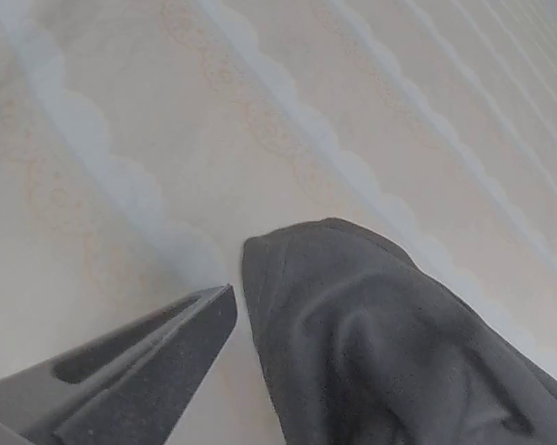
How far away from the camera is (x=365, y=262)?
0.367ft

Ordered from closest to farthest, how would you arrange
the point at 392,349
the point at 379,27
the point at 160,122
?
the point at 392,349 → the point at 160,122 → the point at 379,27

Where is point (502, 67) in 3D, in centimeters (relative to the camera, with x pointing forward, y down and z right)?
(26.4, -13.9, 20.5)

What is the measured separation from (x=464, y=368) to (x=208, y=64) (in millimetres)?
149

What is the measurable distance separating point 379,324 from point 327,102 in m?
0.104

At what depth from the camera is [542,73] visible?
1.040 feet

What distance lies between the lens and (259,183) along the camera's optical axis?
0.139m

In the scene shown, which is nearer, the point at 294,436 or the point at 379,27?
the point at 294,436

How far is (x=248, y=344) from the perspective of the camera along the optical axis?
124 mm

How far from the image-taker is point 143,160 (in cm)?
12.3

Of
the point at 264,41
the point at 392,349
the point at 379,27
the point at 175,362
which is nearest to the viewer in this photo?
the point at 175,362

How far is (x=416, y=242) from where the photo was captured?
164mm

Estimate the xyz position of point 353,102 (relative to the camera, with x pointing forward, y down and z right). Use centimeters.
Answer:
(16.9, -5.9, 3.6)

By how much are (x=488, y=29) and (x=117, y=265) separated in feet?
1.180

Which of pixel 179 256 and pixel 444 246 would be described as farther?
pixel 444 246

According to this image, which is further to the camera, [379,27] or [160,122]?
[379,27]

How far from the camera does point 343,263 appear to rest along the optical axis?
0.381 feet

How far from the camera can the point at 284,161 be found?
14.5 cm

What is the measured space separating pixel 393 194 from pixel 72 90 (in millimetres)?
139

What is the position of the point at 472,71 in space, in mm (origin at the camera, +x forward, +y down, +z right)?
(233, -115, 149)

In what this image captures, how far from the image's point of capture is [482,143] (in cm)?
21.1

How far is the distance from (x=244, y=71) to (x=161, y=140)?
0.048 m

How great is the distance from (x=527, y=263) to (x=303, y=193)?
6.35 inches
